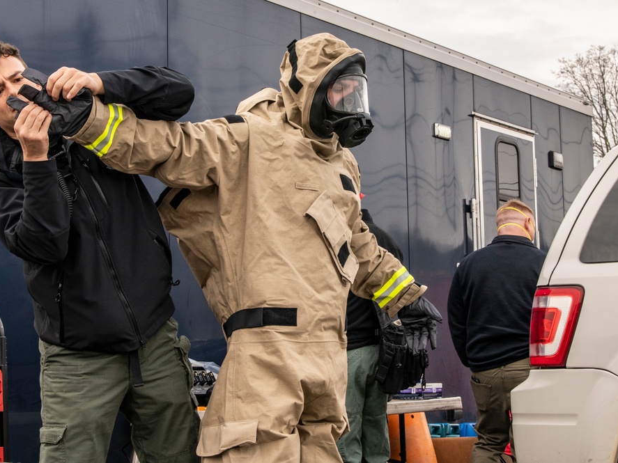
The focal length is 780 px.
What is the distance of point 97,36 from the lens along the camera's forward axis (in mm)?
3836

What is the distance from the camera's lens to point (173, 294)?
406cm

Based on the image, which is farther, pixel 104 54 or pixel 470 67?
pixel 470 67

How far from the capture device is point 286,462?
101 inches

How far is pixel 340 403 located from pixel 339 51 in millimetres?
1285

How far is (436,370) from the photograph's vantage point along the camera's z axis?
589 centimetres

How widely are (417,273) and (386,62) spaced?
5.13 ft

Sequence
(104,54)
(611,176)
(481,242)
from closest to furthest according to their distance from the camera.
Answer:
(611,176) → (104,54) → (481,242)

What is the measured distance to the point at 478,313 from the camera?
15.2 ft

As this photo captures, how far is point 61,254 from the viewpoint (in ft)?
7.67

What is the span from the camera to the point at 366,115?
112 inches

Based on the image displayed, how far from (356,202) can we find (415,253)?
2789mm

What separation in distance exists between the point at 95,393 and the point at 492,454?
297 cm

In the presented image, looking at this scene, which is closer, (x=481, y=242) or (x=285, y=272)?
(x=285, y=272)

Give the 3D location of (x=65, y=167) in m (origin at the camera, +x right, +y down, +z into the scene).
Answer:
(-0.79, -0.21, 2.53)

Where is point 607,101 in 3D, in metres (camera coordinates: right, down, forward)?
(7.88, -3.42, 20.75)

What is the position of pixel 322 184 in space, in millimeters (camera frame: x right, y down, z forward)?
(48, -174, 2861)

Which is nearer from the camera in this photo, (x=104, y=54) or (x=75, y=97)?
(x=75, y=97)

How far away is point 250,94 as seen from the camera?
14.8 feet

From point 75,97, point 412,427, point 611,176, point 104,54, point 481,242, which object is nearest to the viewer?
point 75,97

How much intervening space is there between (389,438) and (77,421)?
346 cm

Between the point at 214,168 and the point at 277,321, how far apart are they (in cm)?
56

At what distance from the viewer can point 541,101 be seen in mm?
7298
